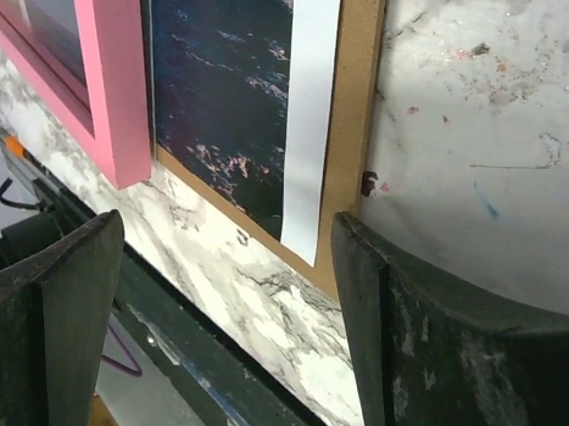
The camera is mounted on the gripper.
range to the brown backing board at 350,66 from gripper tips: 6 centimetres.
